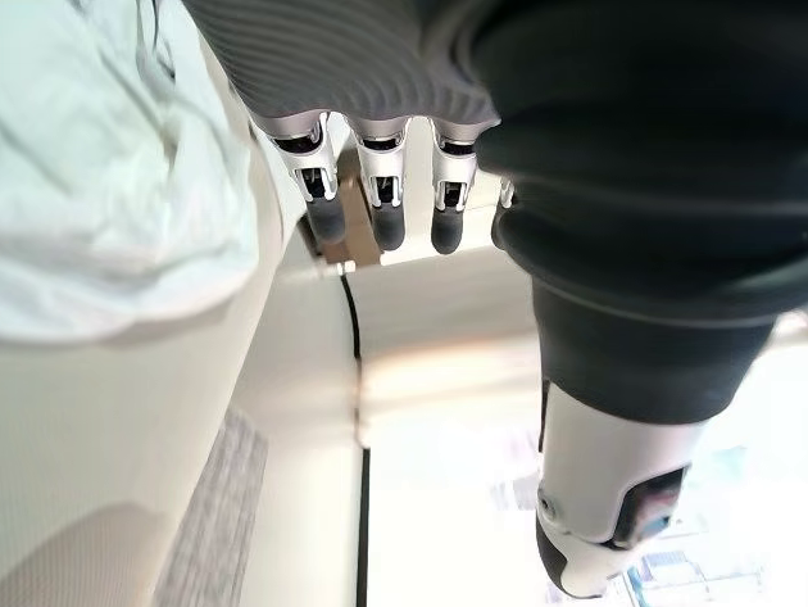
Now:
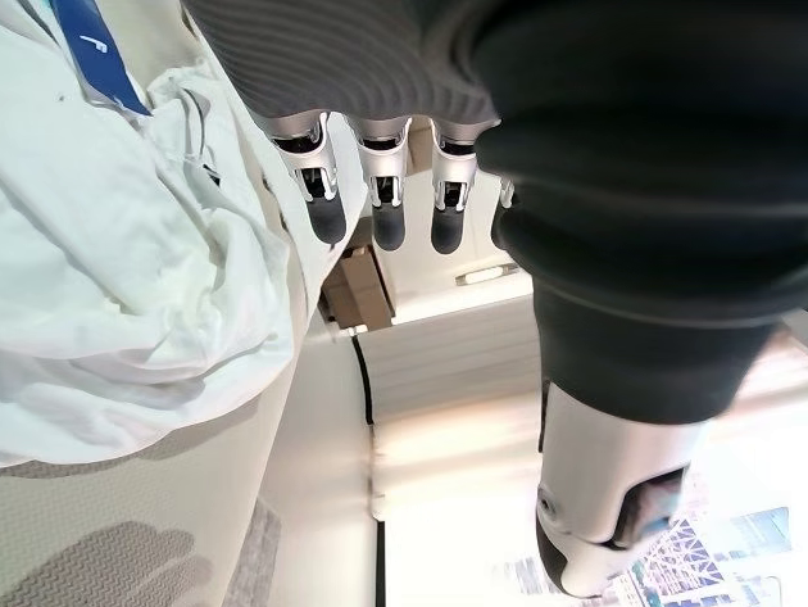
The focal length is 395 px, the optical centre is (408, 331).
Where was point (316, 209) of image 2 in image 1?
on the gripper
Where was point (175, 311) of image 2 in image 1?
[119, 197]
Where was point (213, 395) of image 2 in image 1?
[170, 294]
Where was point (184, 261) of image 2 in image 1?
[134, 155]
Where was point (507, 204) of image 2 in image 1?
on the gripper
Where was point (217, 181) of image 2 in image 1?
[172, 76]
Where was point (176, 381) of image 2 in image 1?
[127, 274]
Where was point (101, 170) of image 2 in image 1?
[37, 46]
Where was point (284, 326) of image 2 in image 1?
[247, 233]
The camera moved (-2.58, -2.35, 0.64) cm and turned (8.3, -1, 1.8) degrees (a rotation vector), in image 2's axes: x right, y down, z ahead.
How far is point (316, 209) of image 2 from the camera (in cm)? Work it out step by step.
Match in image 1: it moves with the camera, so can't triangulate
Depth by eye ≈ 15.6 cm
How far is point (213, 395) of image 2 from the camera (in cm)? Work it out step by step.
Match in image 1: (170, 294)
Lens distortion: small
Without the rotation = (170, 294) rotated by (-8.3, 1, -1.8) degrees = (180, 359)
Parallax in y = 359 - 395 = -36 px
Pixels from centre = 359 - 331 = 28 px
Depth = (focal length × move down - pixels from centre × move ahead) / parallax = (395 × (-2.35) - 28 × 0.64) / (-36) = (-928.25 - 17.92) / (-36) = -946.17 / (-36) = 26.3 cm
